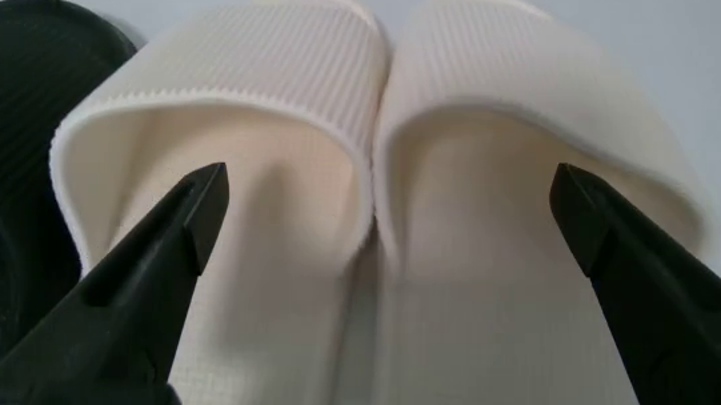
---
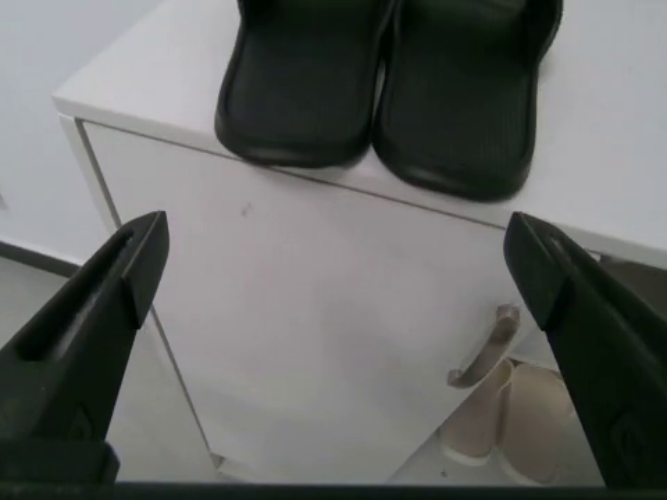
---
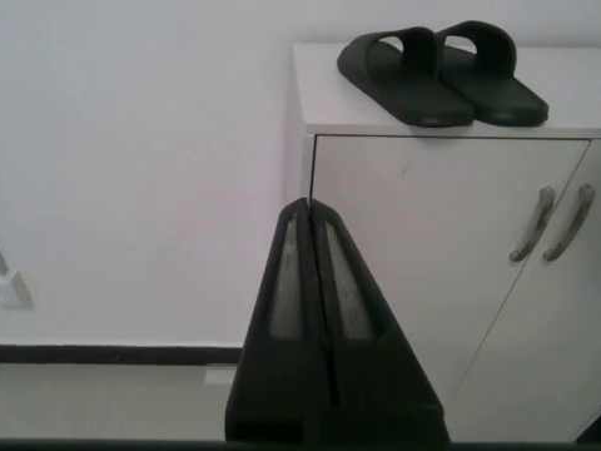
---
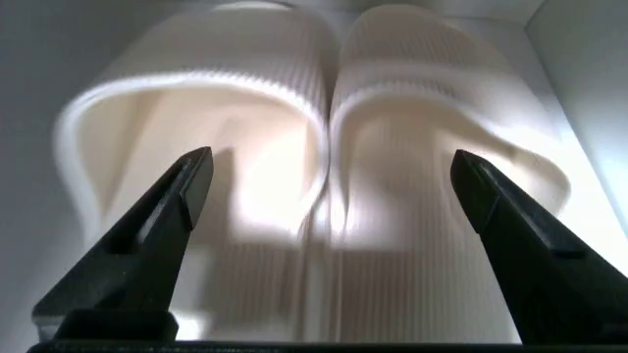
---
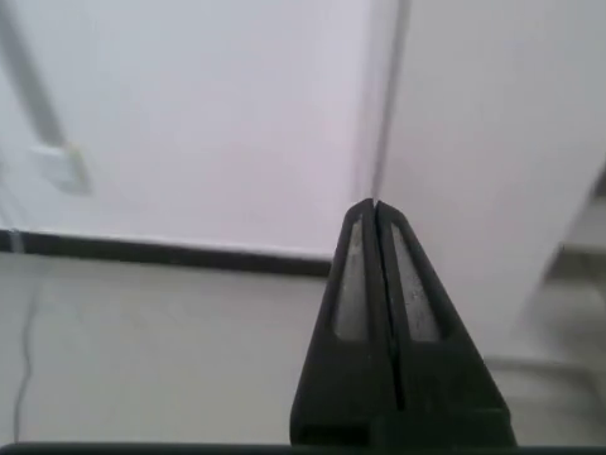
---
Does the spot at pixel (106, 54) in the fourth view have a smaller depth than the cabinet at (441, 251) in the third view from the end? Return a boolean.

true

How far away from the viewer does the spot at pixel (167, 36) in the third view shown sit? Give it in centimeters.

61.6 cm

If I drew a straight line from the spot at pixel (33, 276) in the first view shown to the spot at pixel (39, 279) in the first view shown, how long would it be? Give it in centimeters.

0.2 cm

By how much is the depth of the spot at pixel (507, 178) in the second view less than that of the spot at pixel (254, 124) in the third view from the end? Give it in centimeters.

45.4 cm

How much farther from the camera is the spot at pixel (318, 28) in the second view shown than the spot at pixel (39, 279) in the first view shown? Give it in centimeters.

14.1 cm

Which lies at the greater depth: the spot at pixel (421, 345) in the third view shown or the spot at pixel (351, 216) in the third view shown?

the spot at pixel (421, 345) in the third view shown

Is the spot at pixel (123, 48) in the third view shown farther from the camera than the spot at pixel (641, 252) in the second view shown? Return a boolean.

true

